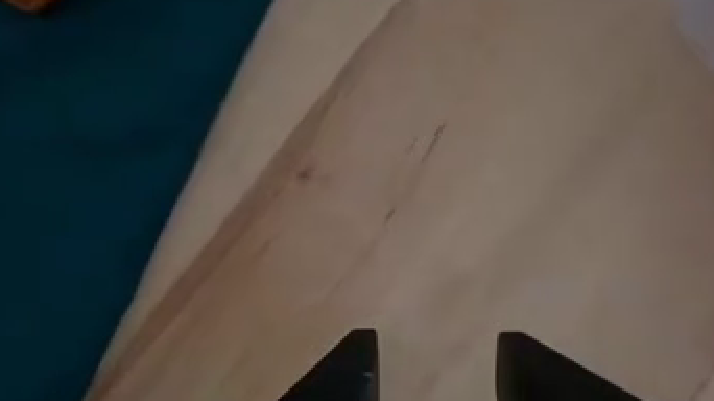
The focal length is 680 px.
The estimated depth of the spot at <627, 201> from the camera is 19.5 centimeters.
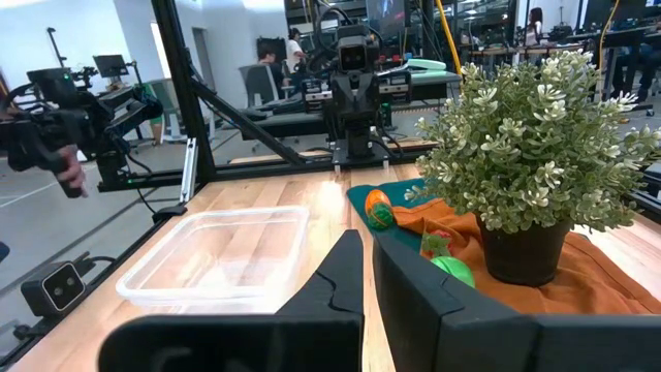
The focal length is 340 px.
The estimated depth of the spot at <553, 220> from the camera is 24.6 centimeters.
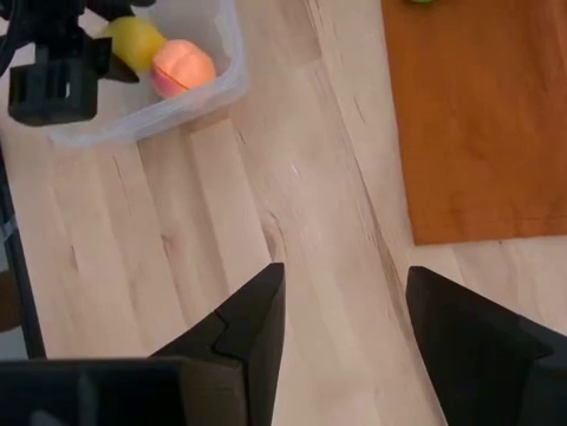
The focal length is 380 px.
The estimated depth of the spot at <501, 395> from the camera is 6.4 centimeters.
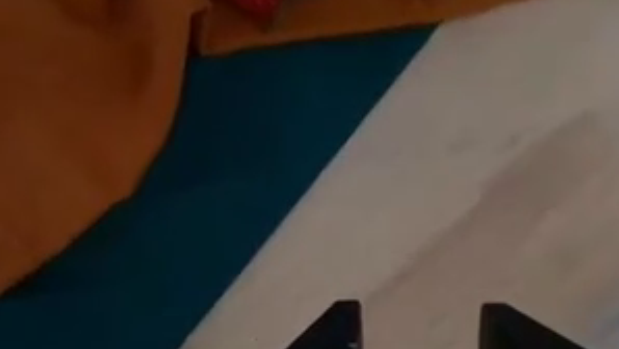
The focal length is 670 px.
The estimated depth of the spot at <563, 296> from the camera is 24.9 centimeters.
